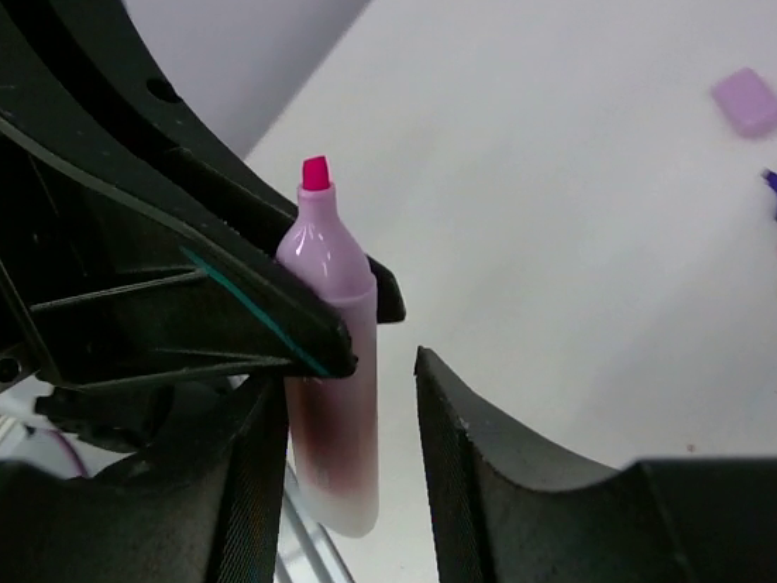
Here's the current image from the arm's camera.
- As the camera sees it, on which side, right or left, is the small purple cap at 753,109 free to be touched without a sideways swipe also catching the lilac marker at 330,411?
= right
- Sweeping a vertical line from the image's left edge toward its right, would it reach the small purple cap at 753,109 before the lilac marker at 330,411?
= no
